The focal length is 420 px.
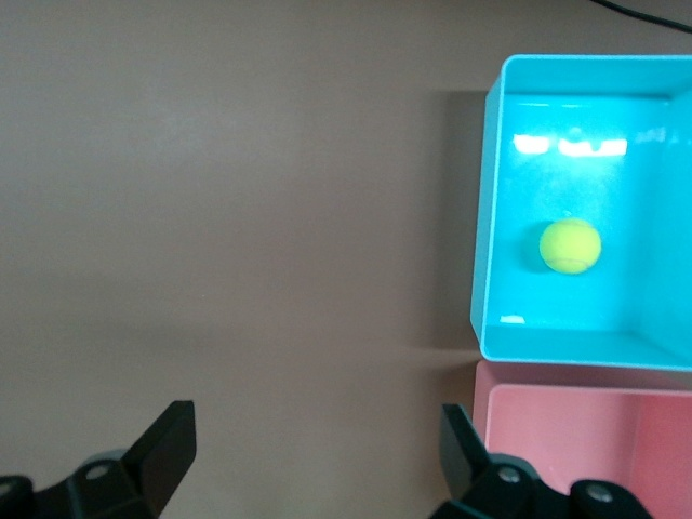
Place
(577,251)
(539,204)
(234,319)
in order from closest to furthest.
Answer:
1. (577,251)
2. (539,204)
3. (234,319)

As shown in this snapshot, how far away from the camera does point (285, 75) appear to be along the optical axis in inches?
20.64

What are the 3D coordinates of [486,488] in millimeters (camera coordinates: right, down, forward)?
(33, 55, 100)

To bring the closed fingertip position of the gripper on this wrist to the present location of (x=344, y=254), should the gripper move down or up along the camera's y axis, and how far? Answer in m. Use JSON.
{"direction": "up", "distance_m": 0.068}

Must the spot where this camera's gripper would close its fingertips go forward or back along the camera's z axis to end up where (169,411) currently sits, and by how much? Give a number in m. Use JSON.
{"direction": "back", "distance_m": 0.025}

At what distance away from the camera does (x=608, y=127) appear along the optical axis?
510mm

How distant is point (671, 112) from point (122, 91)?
2.251 ft

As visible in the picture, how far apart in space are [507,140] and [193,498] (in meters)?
0.676

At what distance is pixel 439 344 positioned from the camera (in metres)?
0.562

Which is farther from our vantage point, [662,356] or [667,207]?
[667,207]

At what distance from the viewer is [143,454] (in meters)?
0.115

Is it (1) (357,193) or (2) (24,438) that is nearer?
(1) (357,193)

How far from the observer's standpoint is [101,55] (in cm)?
53.6

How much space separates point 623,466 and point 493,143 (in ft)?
1.568

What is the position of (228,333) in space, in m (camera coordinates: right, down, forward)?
(-0.166, 0.100, 0.580)

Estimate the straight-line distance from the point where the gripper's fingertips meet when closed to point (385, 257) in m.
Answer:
0.396

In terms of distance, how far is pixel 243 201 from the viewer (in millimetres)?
551

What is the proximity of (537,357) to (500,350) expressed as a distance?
0.040 metres

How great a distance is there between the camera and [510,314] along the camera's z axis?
552mm

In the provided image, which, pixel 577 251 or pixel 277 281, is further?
pixel 277 281

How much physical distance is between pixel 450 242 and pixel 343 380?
0.777 feet

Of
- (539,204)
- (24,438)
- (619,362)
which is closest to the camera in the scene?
(619,362)

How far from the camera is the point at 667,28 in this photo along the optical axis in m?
0.489

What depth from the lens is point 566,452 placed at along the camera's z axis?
1.869 ft

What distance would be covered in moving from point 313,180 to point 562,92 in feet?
1.060

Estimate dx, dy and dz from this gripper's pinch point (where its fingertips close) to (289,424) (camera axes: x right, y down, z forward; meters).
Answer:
(-0.074, 0.173, 0.430)

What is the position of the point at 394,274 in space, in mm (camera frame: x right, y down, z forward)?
(60, 17, 552)
